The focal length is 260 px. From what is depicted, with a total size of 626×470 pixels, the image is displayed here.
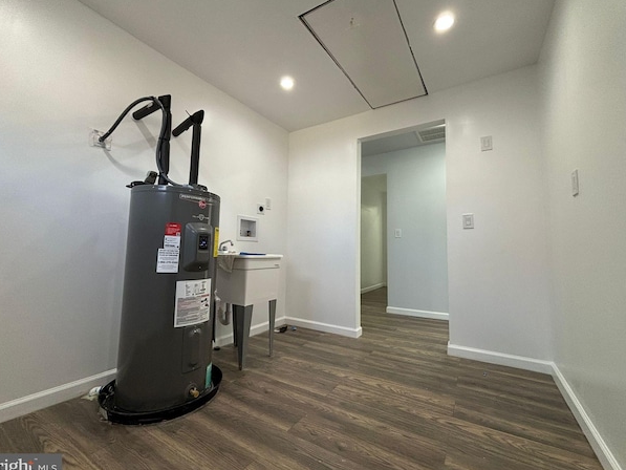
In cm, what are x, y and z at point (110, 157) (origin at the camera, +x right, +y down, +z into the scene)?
(-136, -52, 176)

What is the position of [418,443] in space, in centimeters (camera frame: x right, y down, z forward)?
(49, 96, 123)

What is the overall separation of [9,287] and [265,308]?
6.49ft

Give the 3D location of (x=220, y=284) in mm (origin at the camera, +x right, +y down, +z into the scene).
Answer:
(-758, 408, 2170)

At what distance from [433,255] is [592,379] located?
261cm

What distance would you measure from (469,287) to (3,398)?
3080 mm

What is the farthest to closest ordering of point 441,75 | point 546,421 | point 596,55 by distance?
point 441,75 > point 546,421 > point 596,55

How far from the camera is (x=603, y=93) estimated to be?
1011 mm

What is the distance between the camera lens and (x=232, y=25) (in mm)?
1788

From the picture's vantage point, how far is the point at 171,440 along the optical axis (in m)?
1.25

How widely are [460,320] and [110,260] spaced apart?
8.98 ft

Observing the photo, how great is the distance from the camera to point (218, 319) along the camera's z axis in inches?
95.7

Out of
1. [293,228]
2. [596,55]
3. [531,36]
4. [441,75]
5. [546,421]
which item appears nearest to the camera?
[596,55]

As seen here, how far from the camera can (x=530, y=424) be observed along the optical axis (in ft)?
4.48

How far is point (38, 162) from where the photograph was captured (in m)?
1.47

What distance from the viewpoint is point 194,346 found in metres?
1.50

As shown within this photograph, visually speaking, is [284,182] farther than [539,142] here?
Yes

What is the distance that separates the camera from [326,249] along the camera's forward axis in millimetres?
3025

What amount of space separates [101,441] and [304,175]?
277 cm

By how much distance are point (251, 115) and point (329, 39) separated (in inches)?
50.5

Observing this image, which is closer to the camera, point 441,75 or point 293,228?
point 441,75

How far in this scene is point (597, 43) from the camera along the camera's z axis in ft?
3.44

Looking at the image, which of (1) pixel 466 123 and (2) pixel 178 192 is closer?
(2) pixel 178 192
